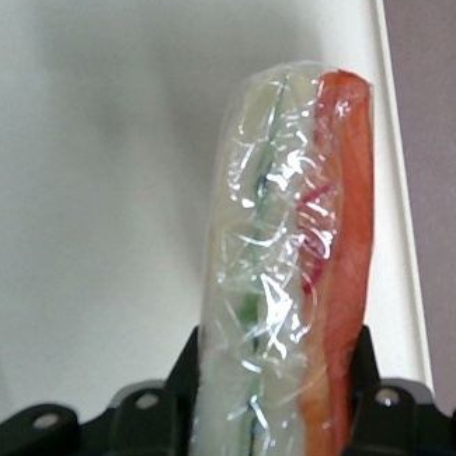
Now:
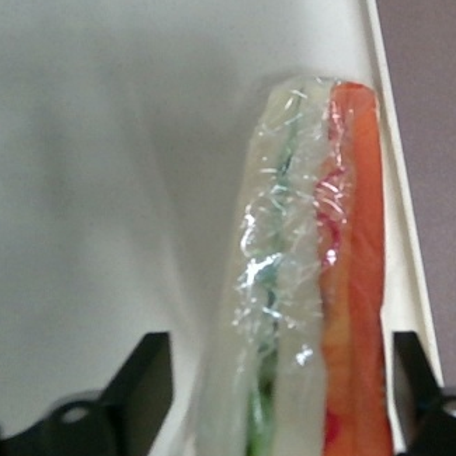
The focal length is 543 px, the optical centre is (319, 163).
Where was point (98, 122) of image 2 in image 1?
[140, 31]
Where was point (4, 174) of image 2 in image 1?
[63, 72]
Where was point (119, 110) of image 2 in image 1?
[158, 21]
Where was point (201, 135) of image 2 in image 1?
[224, 44]
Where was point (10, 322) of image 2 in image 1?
[65, 194]
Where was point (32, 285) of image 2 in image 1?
[83, 164]
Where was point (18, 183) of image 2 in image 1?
[74, 79]
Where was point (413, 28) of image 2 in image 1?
out of view
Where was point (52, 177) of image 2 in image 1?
[102, 75]
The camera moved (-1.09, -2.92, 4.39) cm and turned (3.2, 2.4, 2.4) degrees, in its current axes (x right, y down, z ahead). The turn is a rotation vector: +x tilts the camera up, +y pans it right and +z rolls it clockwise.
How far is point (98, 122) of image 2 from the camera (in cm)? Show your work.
In image 1: (140, 31)
Lens distortion: small
Without the rotation = (140, 31) rotated by (-3.2, -2.4, -2.4) degrees = (112, 69)
Disparity in y = 69 - 122 = -53 px
Pixels from centre = 69 - 163 = -94 px
Depth = (focal length · move down - pixels from centre · move ahead) / disparity = (543 · (-2.92) - (-94) · 4.39) / (-53) = (-1585.56 - (-412.66)) / (-53) = -1172.9 / (-53) = 22.1 cm
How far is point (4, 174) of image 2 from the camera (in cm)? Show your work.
In image 1: (63, 72)
Lens distortion: small
Without the rotation = (63, 72) rotated by (-3.2, -2.4, -2.4) degrees = (34, 113)
Disparity in y = 113 - 174 = -61 px
Pixels from centre = 113 - 163 = -50 px
Depth = (focal length · move down - pixels from centre · move ahead) / disparity = (543 · (-2.92) - (-50) · 4.39) / (-61) = (-1585.56 - (-219.5)) / (-61) = -1366.06 / (-61) = 22.4 cm
